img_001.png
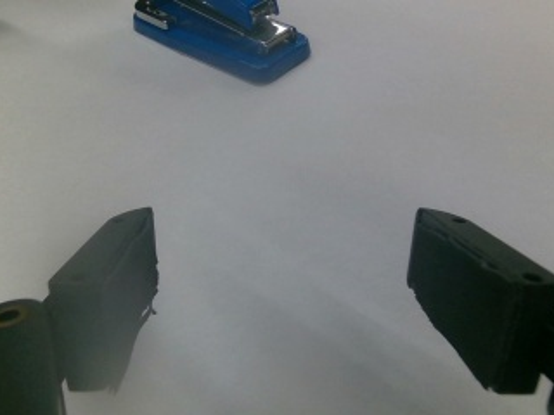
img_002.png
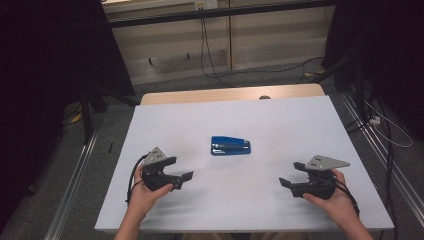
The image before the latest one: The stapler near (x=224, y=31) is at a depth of 22.6 cm.
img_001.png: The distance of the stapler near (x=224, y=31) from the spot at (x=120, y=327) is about 20.3 cm.
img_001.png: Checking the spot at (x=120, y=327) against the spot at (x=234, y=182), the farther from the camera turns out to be the spot at (x=234, y=182).
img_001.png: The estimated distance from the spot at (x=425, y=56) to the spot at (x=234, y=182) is 14.7 cm.
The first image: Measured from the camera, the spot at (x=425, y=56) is 23.1 cm away.
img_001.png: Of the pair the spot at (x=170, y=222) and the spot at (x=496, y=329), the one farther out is the spot at (x=170, y=222).
